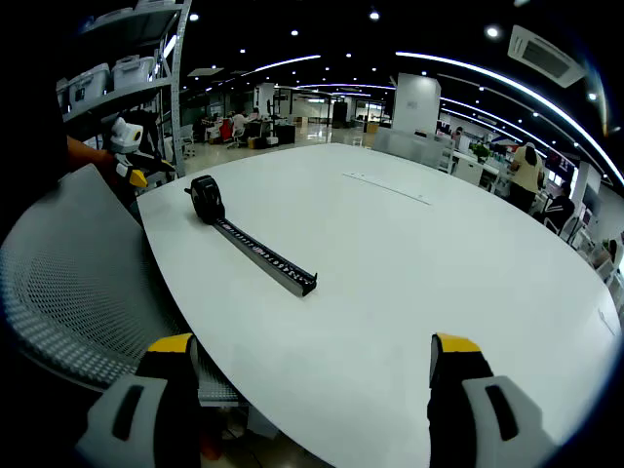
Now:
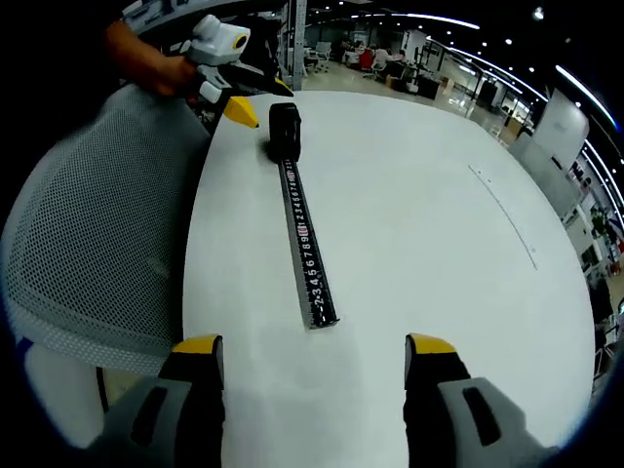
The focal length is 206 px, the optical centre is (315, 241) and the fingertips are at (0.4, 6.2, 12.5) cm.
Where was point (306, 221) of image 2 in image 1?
[257, 244]
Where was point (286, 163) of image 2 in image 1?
[218, 221]
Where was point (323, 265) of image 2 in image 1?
[285, 259]
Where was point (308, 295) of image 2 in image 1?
[288, 276]
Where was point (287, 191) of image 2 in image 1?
[230, 236]
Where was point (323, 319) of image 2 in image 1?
[306, 283]
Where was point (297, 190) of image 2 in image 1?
[238, 232]
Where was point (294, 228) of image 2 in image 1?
[251, 251]
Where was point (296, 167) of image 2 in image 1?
[227, 220]
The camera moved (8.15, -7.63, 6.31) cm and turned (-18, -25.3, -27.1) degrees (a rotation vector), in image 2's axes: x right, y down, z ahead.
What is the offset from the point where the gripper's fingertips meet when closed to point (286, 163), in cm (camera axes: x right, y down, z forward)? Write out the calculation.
In image 1: (218, 221)
Lens distortion: too large to triangulate
Depth: about 29.2 cm
Right of the camera: about -4.4 cm
Down from the camera: about -11.7 cm
Offset = (right, down, depth) - fingertips = (-4.4, -11.7, 29.2) - (0.4, 6.2, 12.5) = (-4.8, -17.9, 16.7) cm
Between the fingers? no
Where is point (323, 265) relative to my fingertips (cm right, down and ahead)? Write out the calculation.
In image 1: (285, 259)
Lens distortion: small
Without the rotation = (285, 259) rotated by (18, 25.3, 27.1) degrees = (387, 200)
Shift in y = 200 - 265 = -65 px
Pixels from centre = 200 - 241 = -41 px
Depth = (focal length * move down - pixels from centre * move ahead) / shift = (206 * (-7.63) - (-41) * 6.31) / (-65) = (-1571.78 - (-258.71)) / (-65) = -1313.07 / (-65) = 20.2 cm
Right of the camera = (x - centre x) * depth / focal length = (323 - 315) * 20.2 / 206 = 0.8 cm
Down from the camera = (y - centre y) * depth / focal length = (265 - 241) * 20.2 / 206 = 2.4 cm
Offset = (right, down, depth) - fingertips = (0.8, 2.4, 20.2) - (0.4, 6.2, 12.5) = (0.4, -3.8, 7.7) cm
Between the fingers? no
